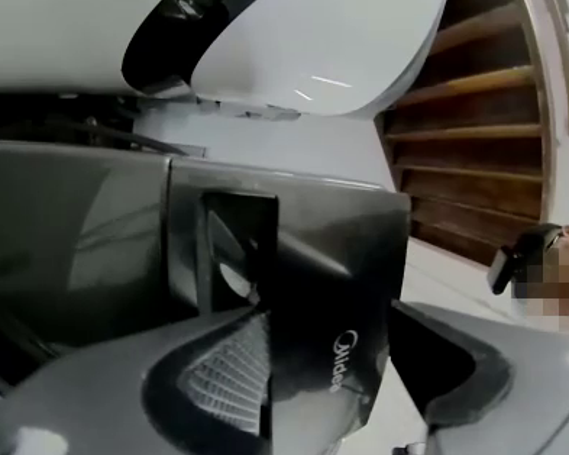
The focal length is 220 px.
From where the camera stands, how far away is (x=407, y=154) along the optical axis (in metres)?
1.49

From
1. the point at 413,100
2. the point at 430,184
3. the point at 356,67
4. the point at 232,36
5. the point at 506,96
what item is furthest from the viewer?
the point at 430,184

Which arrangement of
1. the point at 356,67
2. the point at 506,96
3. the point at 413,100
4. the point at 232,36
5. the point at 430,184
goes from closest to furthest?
the point at 232,36 < the point at 356,67 < the point at 506,96 < the point at 413,100 < the point at 430,184

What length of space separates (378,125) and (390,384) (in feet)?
9.61

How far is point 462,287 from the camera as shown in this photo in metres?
1.30

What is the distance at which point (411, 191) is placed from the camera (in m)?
1.65

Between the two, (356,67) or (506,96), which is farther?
(506,96)

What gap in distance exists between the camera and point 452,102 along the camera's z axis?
3.035ft

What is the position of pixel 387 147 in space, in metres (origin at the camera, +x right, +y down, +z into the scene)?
(0.851, -0.671, 1.608)

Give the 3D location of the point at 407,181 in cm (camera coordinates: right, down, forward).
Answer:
(108.0, -39.2, 169.5)

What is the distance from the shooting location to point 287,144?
146.7 cm

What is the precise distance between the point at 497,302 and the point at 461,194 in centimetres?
80.2

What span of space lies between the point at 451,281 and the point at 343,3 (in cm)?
188.2

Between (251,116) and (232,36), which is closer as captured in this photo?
(232,36)

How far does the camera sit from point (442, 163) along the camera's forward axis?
119.5 cm

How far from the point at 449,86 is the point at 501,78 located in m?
0.30

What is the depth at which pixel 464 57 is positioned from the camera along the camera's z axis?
0.68 m

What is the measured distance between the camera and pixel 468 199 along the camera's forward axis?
1.14m

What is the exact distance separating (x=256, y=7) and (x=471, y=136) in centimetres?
142.4

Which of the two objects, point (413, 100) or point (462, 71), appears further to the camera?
point (413, 100)

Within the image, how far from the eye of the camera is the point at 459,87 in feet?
2.62

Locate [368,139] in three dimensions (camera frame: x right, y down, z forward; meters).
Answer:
(0.668, -0.708, 1.578)

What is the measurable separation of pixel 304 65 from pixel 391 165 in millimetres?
1703
